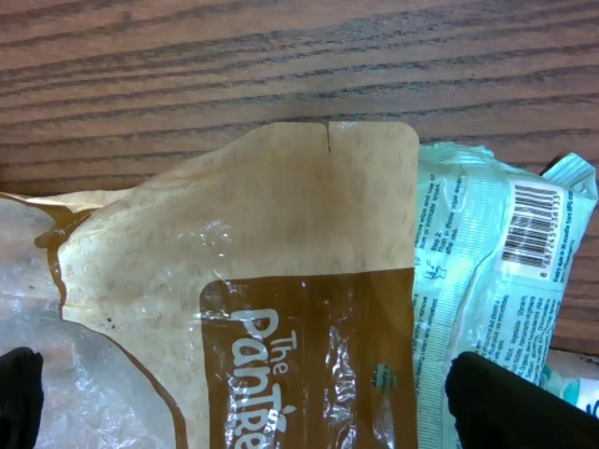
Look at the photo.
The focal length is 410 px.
End to end, the barcode label @ (527, 261) spans about 29 mm.
The physical width of the barcode label @ (527, 261) comes out to 15 mm.
In the real scene, the teal packet @ (504, 216) and the barcode label @ (527, 261) are separated by 15 mm, point to point.
The distance between the lens and the teal packet is 121 mm.
